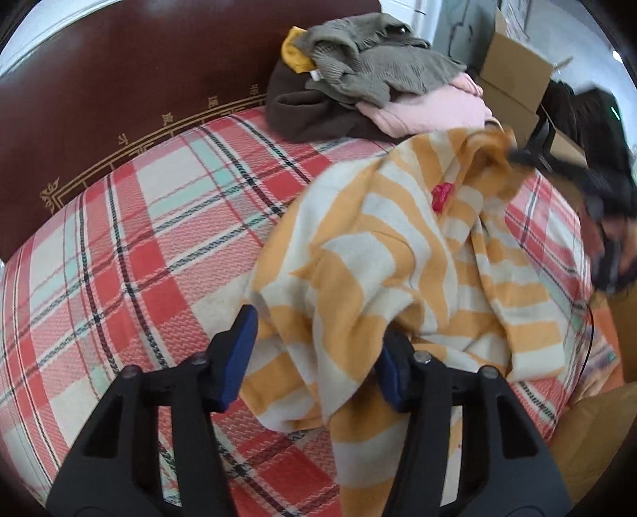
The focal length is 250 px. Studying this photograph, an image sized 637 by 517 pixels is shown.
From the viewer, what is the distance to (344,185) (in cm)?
17.8

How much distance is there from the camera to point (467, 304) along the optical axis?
0.575 feet

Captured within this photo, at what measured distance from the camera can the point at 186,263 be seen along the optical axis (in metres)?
0.18

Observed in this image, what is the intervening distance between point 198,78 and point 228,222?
239 millimetres

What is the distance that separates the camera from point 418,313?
0.385ft

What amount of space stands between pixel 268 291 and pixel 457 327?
0.15 meters

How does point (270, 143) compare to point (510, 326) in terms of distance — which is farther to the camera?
point (270, 143)

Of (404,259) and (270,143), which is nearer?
(404,259)

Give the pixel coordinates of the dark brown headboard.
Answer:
[120, 96]

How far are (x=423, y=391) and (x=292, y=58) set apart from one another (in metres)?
0.37

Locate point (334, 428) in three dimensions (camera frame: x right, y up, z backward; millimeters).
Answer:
(11, -77, -87)

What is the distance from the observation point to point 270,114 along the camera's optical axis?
26.3 cm

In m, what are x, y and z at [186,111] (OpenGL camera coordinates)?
(-0.176, 0.204, -0.281)

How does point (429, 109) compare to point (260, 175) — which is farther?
point (429, 109)

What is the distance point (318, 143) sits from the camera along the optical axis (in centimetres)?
27.9

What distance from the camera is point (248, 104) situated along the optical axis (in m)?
0.34

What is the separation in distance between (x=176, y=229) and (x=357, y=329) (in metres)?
0.18

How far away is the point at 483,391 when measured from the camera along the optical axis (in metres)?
0.06
